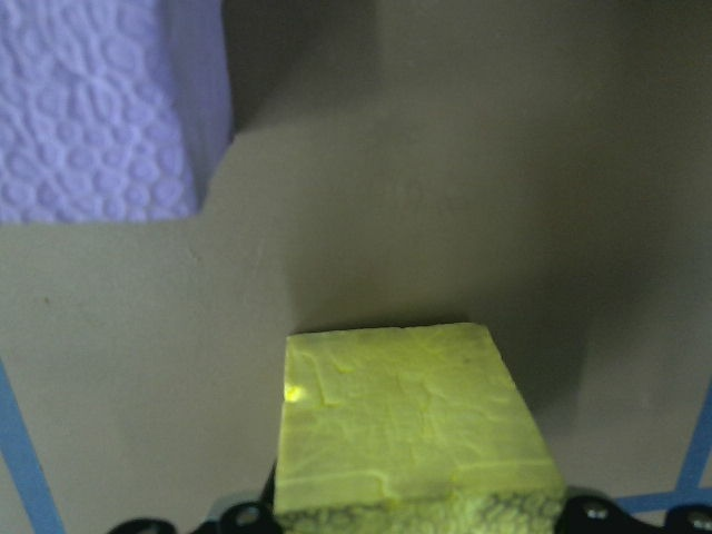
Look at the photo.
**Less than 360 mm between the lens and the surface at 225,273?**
yes

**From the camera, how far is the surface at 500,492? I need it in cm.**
about 10.5 cm

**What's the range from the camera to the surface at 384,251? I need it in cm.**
about 14.9 cm

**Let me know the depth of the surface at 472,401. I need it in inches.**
about 5.1 in

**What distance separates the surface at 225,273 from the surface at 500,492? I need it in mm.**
about 91 mm

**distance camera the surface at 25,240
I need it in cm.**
about 13.7 cm

